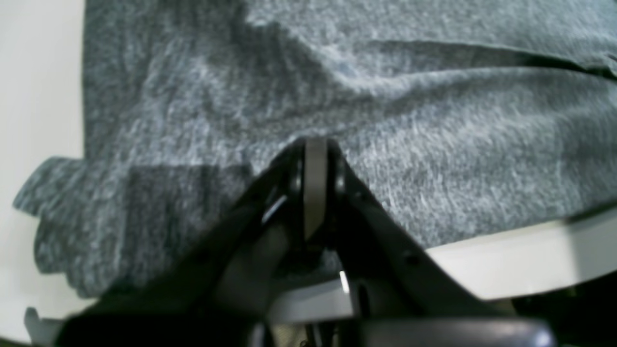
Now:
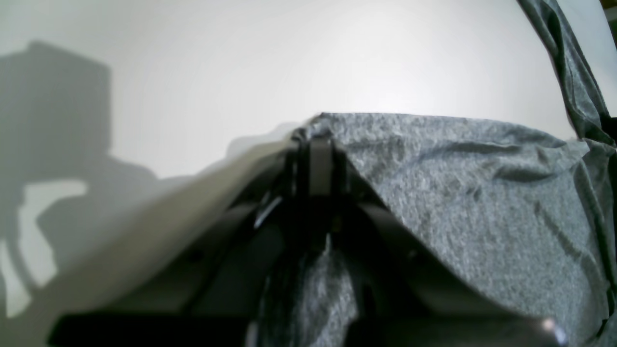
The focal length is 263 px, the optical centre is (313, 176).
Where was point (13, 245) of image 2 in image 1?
out of view
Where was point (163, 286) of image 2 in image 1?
on the gripper
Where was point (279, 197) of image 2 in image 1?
on the gripper
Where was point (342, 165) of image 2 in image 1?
on the gripper
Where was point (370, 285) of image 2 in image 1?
on the gripper
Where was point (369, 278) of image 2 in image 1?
on the gripper
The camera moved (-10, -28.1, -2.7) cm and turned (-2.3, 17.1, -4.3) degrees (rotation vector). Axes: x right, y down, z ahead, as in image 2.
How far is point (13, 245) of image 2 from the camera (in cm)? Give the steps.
In image 1: out of view, so can't triangulate
Depth by eye ≈ 7.9 cm
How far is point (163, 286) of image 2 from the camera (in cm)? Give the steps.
In image 1: it moves with the camera, so can't triangulate
Depth by eye ≈ 5.3 cm
